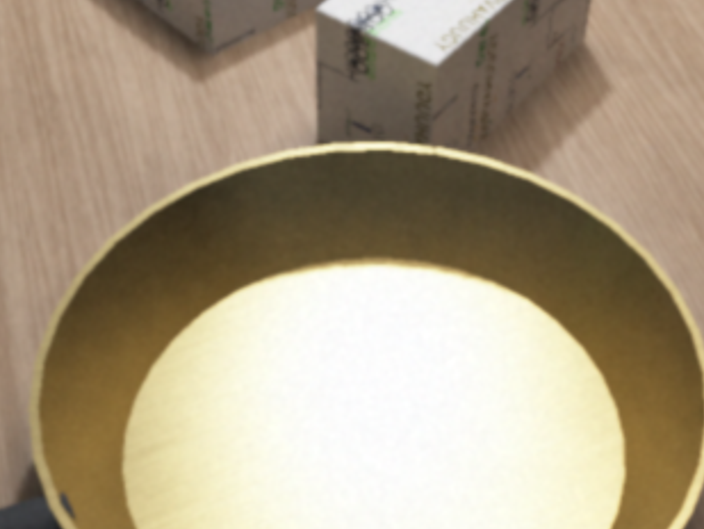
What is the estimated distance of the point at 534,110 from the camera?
68.8 centimetres

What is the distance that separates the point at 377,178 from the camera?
0.604m

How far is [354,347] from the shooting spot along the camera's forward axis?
1.901 feet

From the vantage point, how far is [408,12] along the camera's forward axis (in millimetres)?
616

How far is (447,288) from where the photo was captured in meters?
0.602

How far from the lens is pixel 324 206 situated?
605mm

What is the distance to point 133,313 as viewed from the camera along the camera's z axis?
22.30 inches
